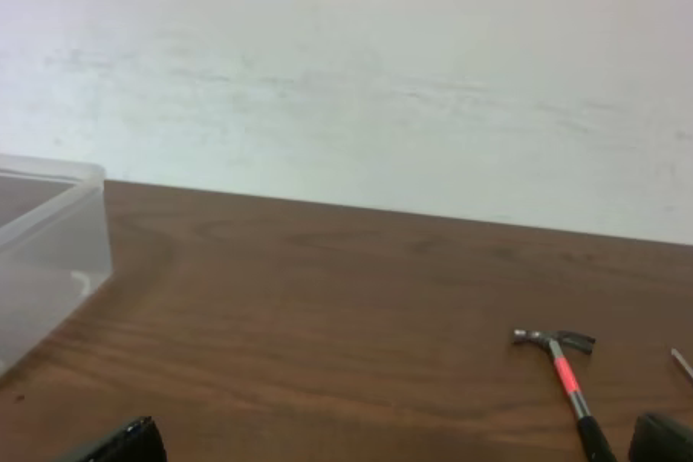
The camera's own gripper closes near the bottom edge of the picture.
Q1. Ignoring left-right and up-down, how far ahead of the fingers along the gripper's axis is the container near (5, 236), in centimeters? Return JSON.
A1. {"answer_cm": 20.6}

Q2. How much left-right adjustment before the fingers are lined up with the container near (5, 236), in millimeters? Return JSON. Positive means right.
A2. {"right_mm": -232}

